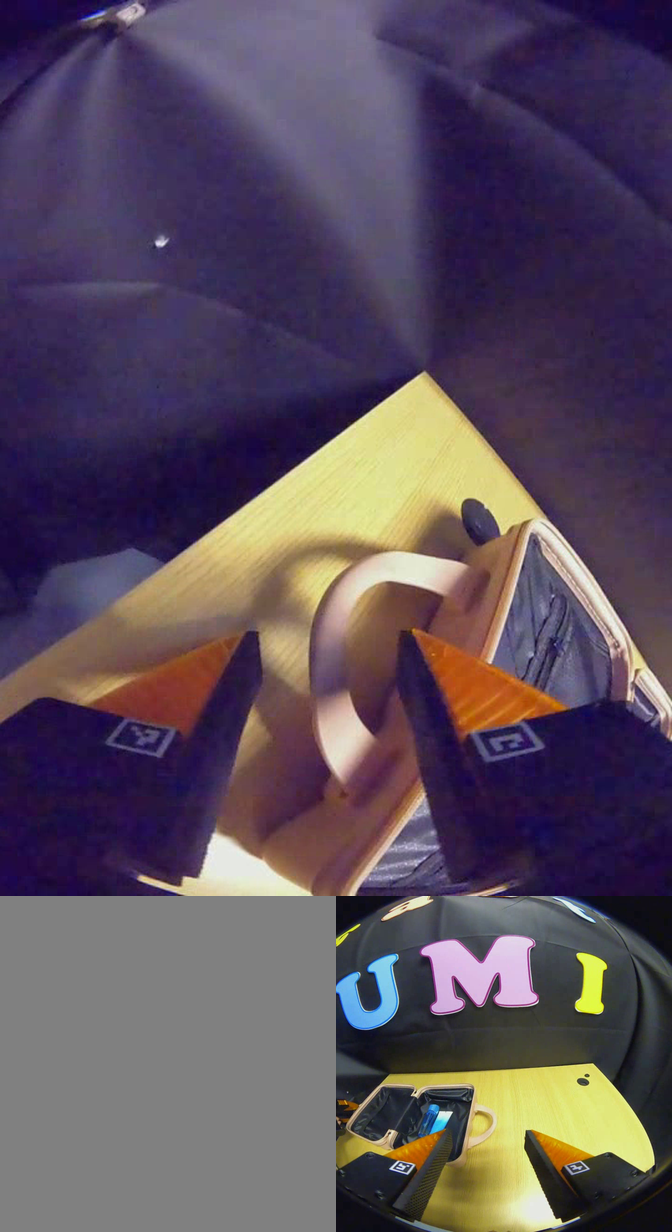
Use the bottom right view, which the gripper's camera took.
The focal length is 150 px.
How much distance separates the camera from the spot at pixel [376, 1032]?
[A] 125 mm
[B] 68 mm
[C] 425 mm
[D] 231 mm
[C]
Estimate the camera's range to the table seen at [550, 1105].
[A] 492 mm
[B] 338 mm
[A]
how far away is the spot at pixel [511, 1161] from the camera in this shot
[A] 107 mm
[B] 309 mm
[C] 182 mm
[B]
The spot at pixel [564, 1030] or the spot at pixel [398, 1131]: which one is farther away from the camera?
[A] the spot at pixel [398, 1131]
[B] the spot at pixel [564, 1030]
[B]
Taking 300 mm as the threshold, is the spot at pixel [494, 1084] beyond it from the camera?
[A] Yes
[B] No
[A]
how far between the spot at pixel [549, 1077] and the table seen at [550, 1105]
[A] 176 mm
[B] 833 mm
[C] 296 mm
[D] 496 mm
[A]
Compute the depth of the spot at pixel [549, 1077] in camera coordinates.
[A] 978 mm
[B] 635 mm
[B]
dist the spot at pixel [564, 1030] to the spot at pixel [376, 1032]?
[A] 1416 mm
[B] 762 mm
[B]
